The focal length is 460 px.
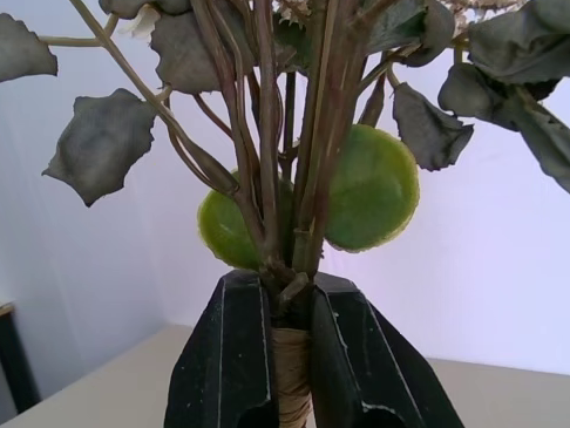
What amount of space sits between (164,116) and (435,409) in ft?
0.279

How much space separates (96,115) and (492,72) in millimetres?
87

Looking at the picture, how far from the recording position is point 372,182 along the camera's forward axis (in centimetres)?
9.8

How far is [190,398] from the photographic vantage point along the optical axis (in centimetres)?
6.1

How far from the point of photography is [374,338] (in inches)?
2.84

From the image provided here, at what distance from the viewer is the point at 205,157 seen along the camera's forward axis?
0.346ft

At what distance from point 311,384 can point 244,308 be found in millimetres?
21

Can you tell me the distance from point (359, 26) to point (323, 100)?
0.014 metres

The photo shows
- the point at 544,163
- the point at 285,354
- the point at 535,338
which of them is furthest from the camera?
the point at 535,338

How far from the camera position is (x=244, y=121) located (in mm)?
95

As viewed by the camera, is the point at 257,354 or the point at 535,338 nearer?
the point at 257,354

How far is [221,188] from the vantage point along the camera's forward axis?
0.097 meters

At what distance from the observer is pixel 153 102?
0.106 m

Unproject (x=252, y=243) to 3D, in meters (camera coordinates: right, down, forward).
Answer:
(-0.007, 0.006, 0.093)

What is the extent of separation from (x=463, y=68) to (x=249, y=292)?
0.074 metres

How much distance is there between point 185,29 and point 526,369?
631 millimetres

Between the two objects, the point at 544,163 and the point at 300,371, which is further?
the point at 544,163

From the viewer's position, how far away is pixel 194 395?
6.1 cm

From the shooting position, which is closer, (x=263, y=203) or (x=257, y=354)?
(x=257, y=354)

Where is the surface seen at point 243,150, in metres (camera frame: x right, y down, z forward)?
(-0.009, -0.013, 0.094)

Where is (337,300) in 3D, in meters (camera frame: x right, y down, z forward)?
(0.009, 0.016, 0.084)

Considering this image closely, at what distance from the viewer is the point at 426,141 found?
0.399ft

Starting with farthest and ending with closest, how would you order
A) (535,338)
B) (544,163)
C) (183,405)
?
(535,338) → (544,163) → (183,405)
